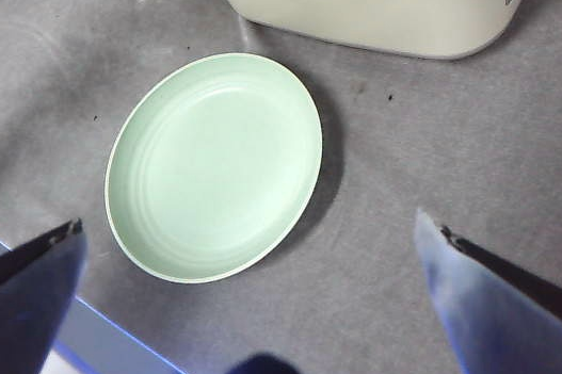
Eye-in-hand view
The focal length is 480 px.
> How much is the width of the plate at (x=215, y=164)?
7.7 in
